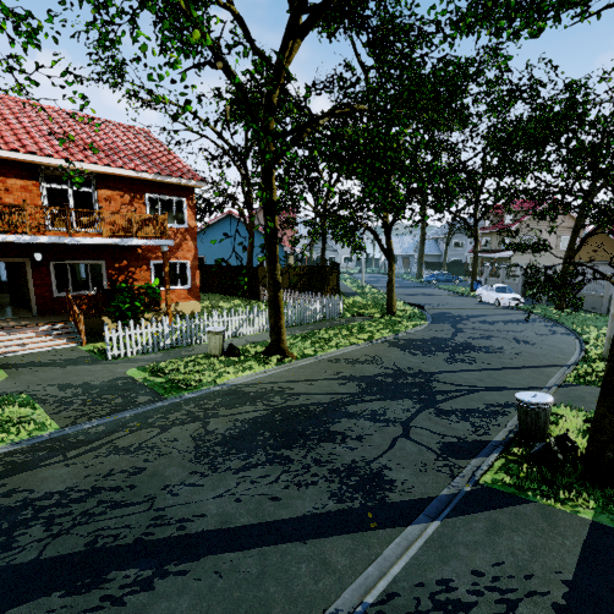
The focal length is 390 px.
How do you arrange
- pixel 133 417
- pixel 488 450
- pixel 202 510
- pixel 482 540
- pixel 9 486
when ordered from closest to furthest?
pixel 482 540, pixel 202 510, pixel 9 486, pixel 488 450, pixel 133 417

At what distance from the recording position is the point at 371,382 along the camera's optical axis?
11012 millimetres

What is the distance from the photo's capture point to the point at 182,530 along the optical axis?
5.15 metres

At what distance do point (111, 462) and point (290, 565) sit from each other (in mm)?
4007

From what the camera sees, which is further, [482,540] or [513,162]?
[513,162]

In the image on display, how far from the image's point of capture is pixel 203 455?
707cm

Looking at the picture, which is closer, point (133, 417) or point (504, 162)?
point (133, 417)

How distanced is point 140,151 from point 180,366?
12695mm

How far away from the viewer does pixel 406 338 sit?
1685 cm

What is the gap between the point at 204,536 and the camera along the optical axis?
5021 millimetres

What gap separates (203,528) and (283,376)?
6608 millimetres

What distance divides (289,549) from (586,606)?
3294 millimetres

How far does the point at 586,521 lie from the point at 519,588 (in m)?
1.81

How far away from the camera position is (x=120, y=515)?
5474 millimetres

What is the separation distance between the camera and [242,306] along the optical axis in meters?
23.8

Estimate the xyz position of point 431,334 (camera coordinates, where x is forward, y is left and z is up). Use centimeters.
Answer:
(1758, -575, -131)

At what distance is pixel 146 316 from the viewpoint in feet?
56.4

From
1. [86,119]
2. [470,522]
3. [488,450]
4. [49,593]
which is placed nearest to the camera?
[49,593]

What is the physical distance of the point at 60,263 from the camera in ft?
54.5

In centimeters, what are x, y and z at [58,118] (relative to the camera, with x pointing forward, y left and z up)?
(1896, 1107, 837)

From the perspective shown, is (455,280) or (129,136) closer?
(129,136)

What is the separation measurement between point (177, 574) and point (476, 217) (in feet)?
121

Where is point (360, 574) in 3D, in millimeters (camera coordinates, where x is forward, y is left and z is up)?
(4352, -629, -3137)
